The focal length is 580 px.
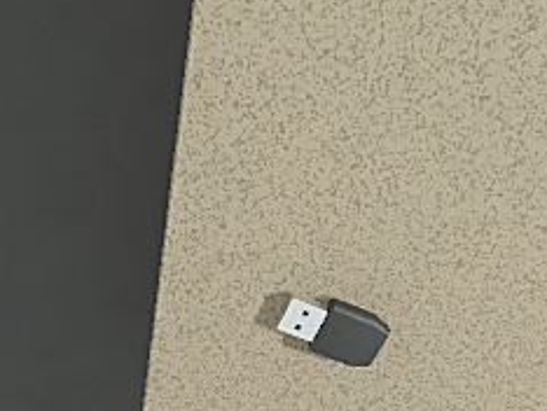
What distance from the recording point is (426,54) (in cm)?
15.5

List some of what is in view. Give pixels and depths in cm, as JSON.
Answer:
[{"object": "plug", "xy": [335, 330], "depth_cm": 17.4}, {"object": "box", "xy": [442, 164], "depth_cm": 16.4}]

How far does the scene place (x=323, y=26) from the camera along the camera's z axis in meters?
0.153

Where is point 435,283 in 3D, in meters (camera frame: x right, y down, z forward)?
(0.050, 0.025, 0.176)

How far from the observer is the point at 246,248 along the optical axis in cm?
17.4

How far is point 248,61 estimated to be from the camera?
157mm

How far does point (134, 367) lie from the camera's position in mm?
288

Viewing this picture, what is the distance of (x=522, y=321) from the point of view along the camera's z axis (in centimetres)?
18.0

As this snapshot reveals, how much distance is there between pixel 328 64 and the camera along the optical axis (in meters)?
0.156

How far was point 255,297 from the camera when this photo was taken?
0.179m
